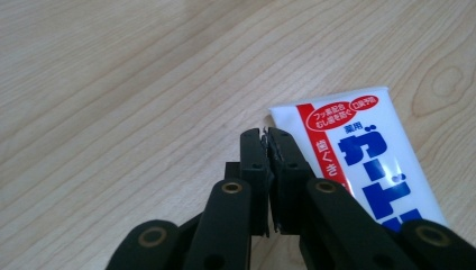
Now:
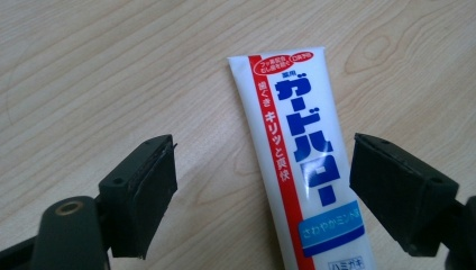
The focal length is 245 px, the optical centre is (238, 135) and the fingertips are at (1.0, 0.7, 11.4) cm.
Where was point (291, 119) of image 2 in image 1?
[368, 190]
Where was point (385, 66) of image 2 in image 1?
[463, 104]
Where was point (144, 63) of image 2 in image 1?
[166, 119]
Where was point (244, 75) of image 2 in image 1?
[294, 131]
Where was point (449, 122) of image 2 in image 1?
out of view
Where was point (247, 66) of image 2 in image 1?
[297, 120]
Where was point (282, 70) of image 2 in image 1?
[343, 122]
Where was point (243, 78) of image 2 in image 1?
[293, 134]
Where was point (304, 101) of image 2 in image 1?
[382, 165]
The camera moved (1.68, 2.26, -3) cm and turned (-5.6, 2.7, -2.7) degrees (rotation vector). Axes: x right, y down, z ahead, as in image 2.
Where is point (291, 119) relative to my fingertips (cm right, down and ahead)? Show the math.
Same point in image 1: (368, 190)
Lens distortion: small
With the camera's turn undone = (368, 190) rotated by (5.6, -2.7, 2.7) degrees = (349, 170)
Parallax in x = 349 − 291 = 58 px
Pixels from centre = 349 − 238 = 111 px
Depth = (focal length × move right − pixels from centre × move ahead) / parallax = (245 × 1.68 − 111 × (-3)) / 58 = (411.6 − (-333)) / 58 = 744.6 / 58 = 12.8 cm
Right of the camera = (x − centre x) × depth / focal length = (291 − 238) × 12.8 / 245 = 2.8 cm
Down from the camera = (y − centre y) × depth / focal length = (119 − 135) × 12.8 / 245 = -0.8 cm
Offset = (right, down, depth) − fingertips = (2.8, -0.8, 12.8) − (1.0, 0.7, 11.4) = (1.8, -1.5, 1.4) cm
Between the fingers? no
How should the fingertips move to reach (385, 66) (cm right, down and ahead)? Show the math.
Same point in image 1: (463, 104)
Lens distortion: small
With the camera's turn undone = (463, 104) rotated by (5.6, -2.7, 2.7) degrees = (447, 91)
Parallax in x = 447 − 385 = 62 px
Pixels from centre = 447 − 238 = 209 px
Depth = (focal length × move right − pixels from centre × move ahead) / parallax = (245 × 1.68 − 209 × (-3)) / 62 = (411.6 − (-627)) / 62 = 1038.6 / 62 = 16.8 cm
Right of the camera = (x − centre x) × depth / focal length = (385 − 238) × 16.8 / 245 = 10.1 cm
Down from the camera = (y − centre y) × depth / focal length = (66 − 135) × 16.8 / 245 = -4.7 cm
Offset = (right, down, depth) − fingertips = (10.1, -4.7, 16.8) − (1.0, 0.7, 11.4) = (9.1, -5.4, 5.4) cm
Between the fingers? no
